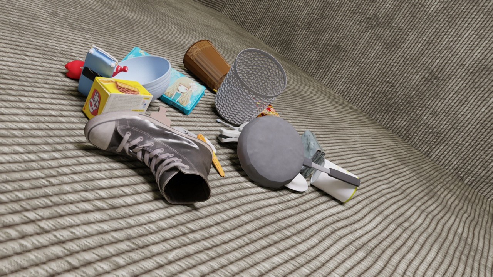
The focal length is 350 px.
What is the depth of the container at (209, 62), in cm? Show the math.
Edges: (188, 47), (224, 78)
Real size across the line of sight: about 16.5 cm
Size in pixels = sqrt((224 - 188)^2 + (78 - 47)^2) = 48 px
Distance from the camera = focal length * real size / size in pixels = 350 * 16.5 / 48 = 120.3 cm
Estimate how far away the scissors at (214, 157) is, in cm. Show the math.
Edges: (199, 133), (224, 176)
Real size across the line of sight: about 11.3 cm
Size in pixels = sqrt((224 - 199)^2 + (176 - 133)^2) = 50 px
Distance from the camera = focal length * real size / size in pixels = 350 * 11.3 / 50 = 79.1 cm
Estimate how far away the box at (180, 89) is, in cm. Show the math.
Edges: (123, 58), (197, 102)
Real size across the line of sight: about 24.2 cm
Size in pixels = sqrt((197 - 123)^2 + (102 - 58)^2) = 86 px
Distance from the camera = focal length * real size / size in pixels = 350 * 24.2 / 86 = 98.5 cm
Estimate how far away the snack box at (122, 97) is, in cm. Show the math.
Edges: (87, 97), (149, 104)
Real size across the line of sight: about 12.8 cm
Size in pixels = sqrt((149 - 87)^2 + (104 - 97)^2) = 62 px
Distance from the camera = focal length * real size / size in pixels = 350 * 12.8 / 62 = 72.3 cm
